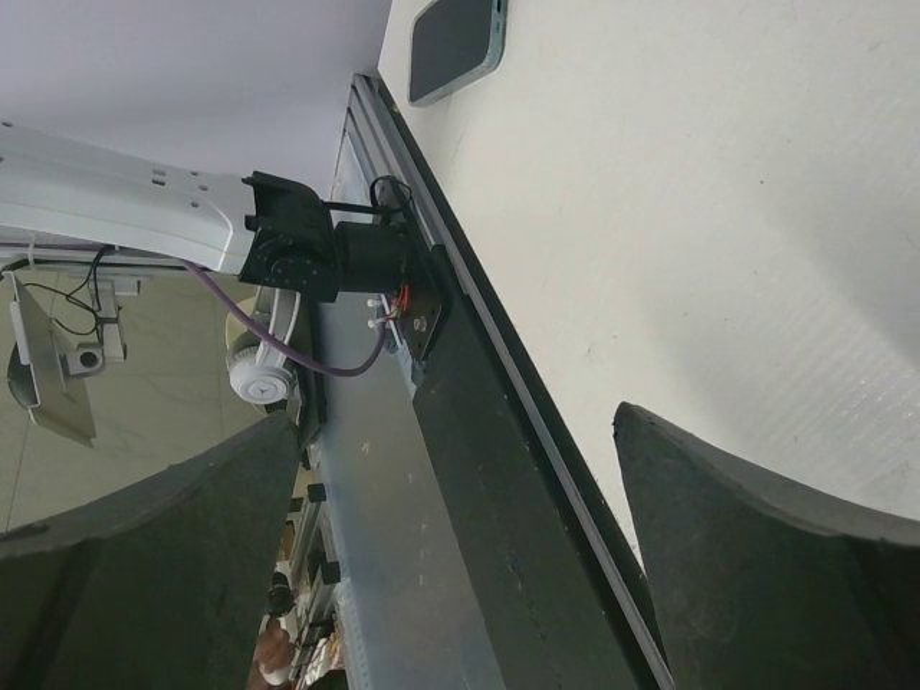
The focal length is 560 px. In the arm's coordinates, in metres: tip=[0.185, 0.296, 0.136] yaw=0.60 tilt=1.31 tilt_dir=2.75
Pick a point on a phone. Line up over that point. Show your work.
Phone: pixel (457, 35)
Going straight down, the gripper lands at: (768, 407)
Gap right in the image ≈ -0.222 m
Gap up in the image ≈ 0.265 m
Image right, in the arm's axes = (cos(yaw), sin(yaw)) = (cos(0.60), sin(0.60)) = (0.825, 0.565)
Image up, in the arm's axes = (-sin(yaw), cos(yaw)) = (-0.565, 0.825)
Move = gap right * image right + gap up * image up = -0.222 * (0.825, 0.565) + 0.265 * (-0.565, 0.825) = (-0.333, 0.093) m
Goal = tip + move = (0.185, 0.296) + (-0.333, 0.093) = (-0.148, 0.389) m
Length of the move = sqrt((-0.333)^2 + 0.093^2) = 0.346 m
Lined up before the move (within 0.02 m)? 0.346 >= 0.02, so no
